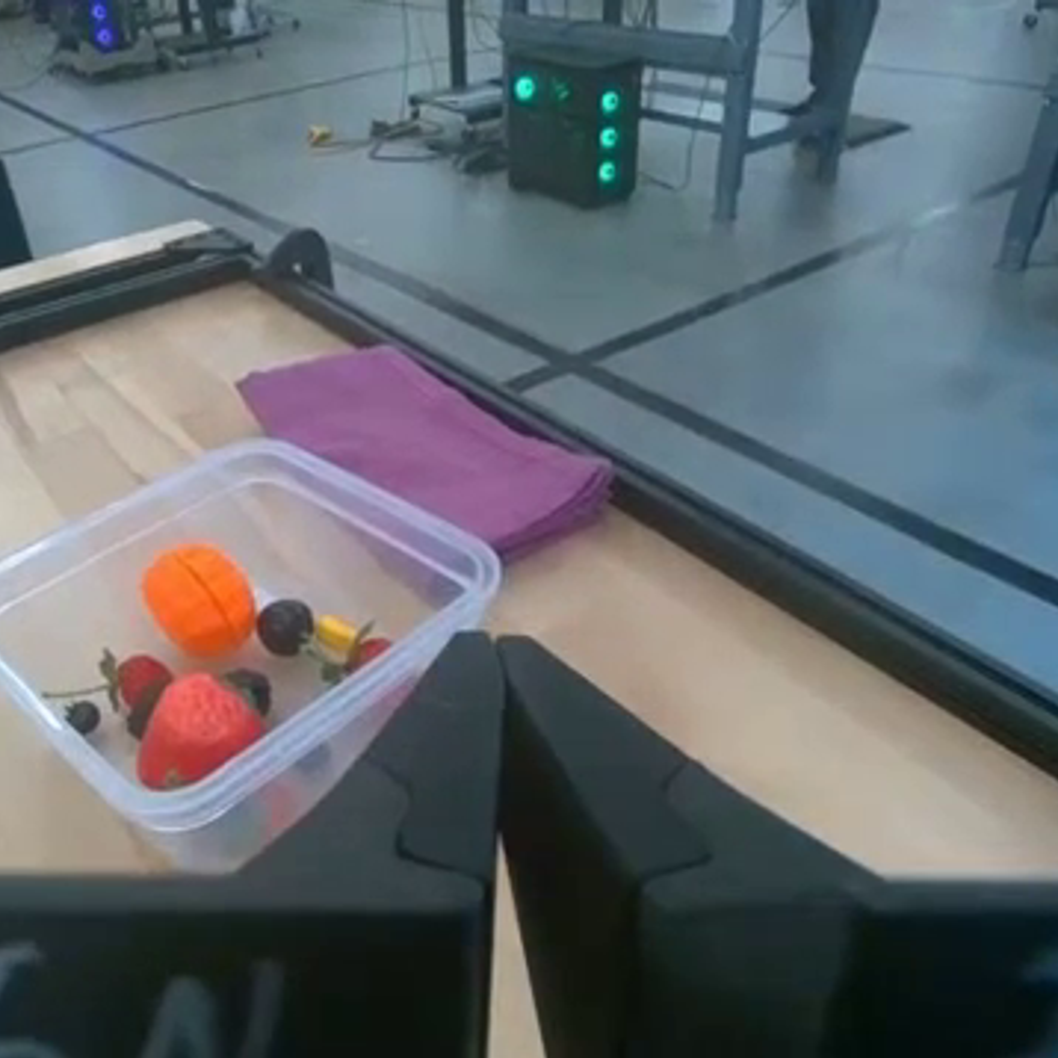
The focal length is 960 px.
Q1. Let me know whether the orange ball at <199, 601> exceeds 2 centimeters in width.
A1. Yes

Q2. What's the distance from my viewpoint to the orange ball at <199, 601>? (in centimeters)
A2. 41 centimeters

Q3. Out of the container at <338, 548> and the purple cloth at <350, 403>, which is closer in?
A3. The container

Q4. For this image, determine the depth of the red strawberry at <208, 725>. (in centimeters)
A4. 35 centimeters

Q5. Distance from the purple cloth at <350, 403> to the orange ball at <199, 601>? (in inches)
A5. 9 inches

